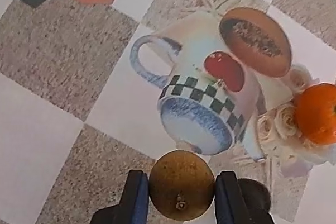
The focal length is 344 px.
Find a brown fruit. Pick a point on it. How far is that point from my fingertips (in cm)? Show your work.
Where the fingertips would meet: pixel (176, 178), depth ≈ 13.1 cm
Brown fruit: pixel (181, 192), depth ≈ 11.6 cm
Ahead = object depth - fingertip depth = 11.6 - 13.1 = -1.5 cm
Right of the fingertips ≈ 0.2 cm
Down from the fingertips ≈ 0.1 cm
Distance = √(ahead² + right² + down²) = √((-1.5)² + 0.2² + 0.1²) = 1.5 cm
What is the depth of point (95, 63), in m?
0.17
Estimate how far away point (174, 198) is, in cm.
11.7
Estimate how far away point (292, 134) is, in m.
0.20
